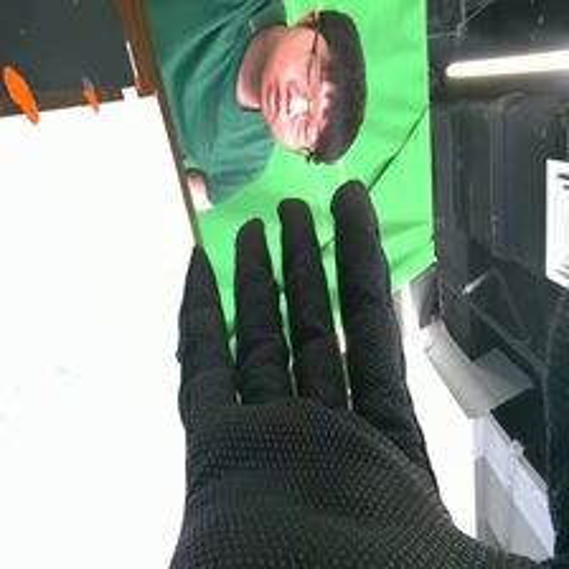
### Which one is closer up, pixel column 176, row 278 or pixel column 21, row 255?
pixel column 21, row 255

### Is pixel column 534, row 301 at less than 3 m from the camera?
yes

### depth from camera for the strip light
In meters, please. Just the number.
1.46

